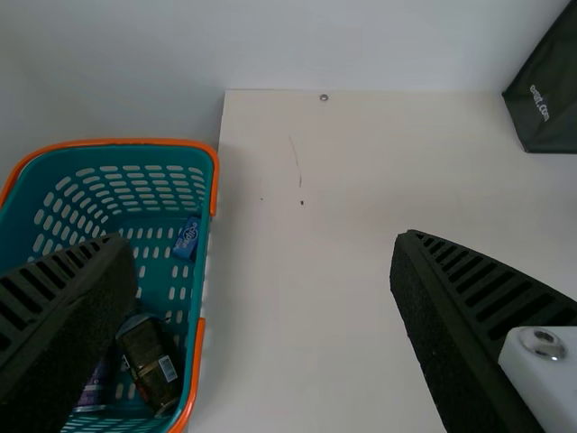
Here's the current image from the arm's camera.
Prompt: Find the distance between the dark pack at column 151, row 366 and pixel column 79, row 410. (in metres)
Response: Somewhere around 0.103m.

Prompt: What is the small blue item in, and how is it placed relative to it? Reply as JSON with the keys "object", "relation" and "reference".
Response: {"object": "small blue item", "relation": "in", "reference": "teal basket"}

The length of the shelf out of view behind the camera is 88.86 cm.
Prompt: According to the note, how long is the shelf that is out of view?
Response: The shelf is 88.86 cm long.

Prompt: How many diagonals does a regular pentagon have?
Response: Five diagonals

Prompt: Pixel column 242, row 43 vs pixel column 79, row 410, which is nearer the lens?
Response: Looks like pixel column 79, row 410.

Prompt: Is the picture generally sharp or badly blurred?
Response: Generally sharp

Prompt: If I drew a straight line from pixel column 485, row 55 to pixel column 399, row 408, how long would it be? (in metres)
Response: It's about 0.527m.

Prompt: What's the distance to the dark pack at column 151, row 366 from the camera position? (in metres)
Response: Somewhere near 0.468m.

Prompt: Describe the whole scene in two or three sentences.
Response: A pale, mostly bare surface with a few small marks is seen from above, between two dark ribbed gripper fingers. On the left is a teal basket with an orange rim and several packaged items inside. A dark item with light lettering is partly visible at the upper right.

